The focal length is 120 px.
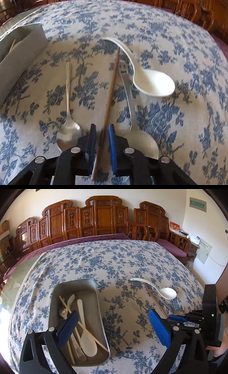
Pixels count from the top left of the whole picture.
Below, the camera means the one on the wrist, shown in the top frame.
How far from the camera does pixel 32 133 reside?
0.379 feet

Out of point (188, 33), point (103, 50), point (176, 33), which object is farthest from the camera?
point (188, 33)

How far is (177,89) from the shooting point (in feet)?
0.551

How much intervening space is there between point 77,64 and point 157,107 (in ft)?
0.460

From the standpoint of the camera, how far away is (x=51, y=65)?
18.2cm

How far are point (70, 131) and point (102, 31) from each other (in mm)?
231

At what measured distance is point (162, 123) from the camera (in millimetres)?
136

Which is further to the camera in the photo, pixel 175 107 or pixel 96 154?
pixel 175 107

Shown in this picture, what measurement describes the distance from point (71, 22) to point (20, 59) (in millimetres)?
205

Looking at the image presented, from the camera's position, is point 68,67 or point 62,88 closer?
point 62,88

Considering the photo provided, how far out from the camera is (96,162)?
0.107 meters

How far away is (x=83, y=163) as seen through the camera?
63 mm

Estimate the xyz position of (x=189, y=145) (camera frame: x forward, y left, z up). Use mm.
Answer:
(119, -102, -68)

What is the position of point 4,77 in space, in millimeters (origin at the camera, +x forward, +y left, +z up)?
(125, 177, 30)

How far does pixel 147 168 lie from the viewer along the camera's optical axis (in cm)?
5.6

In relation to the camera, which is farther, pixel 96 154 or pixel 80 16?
pixel 80 16

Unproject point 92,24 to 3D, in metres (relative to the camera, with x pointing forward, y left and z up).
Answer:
(0.275, 0.054, 0.186)

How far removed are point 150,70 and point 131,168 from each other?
0.141 meters

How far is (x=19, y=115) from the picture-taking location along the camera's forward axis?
0.412 feet

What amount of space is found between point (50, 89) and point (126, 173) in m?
0.149

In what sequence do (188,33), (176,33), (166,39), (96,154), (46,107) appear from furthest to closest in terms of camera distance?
(188,33) → (176,33) → (166,39) → (46,107) → (96,154)

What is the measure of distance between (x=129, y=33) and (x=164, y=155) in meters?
0.256

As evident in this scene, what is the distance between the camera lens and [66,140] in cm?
11.2
